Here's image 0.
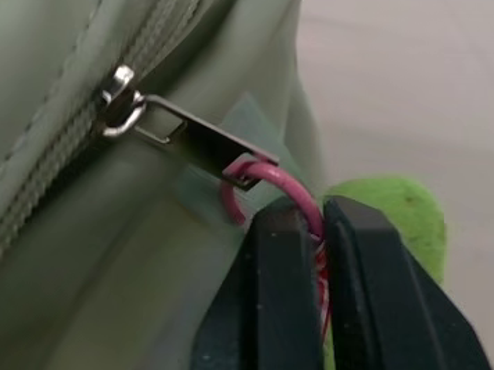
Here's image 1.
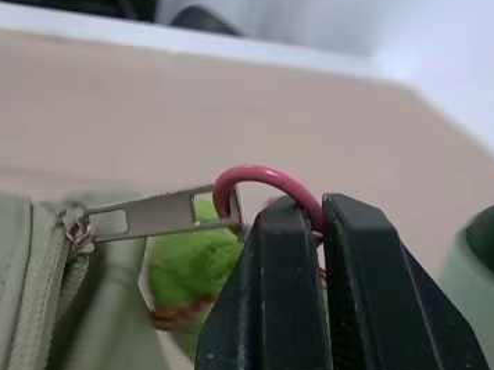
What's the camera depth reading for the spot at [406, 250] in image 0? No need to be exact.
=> 8 centimeters
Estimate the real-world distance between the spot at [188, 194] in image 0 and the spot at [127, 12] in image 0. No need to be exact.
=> 4 centimeters
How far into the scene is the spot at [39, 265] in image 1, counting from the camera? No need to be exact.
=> 12 centimeters
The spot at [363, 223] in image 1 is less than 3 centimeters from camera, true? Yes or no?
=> no
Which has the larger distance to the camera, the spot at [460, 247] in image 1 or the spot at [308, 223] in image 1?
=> the spot at [460, 247] in image 1
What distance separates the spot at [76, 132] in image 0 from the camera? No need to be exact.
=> 8 centimeters
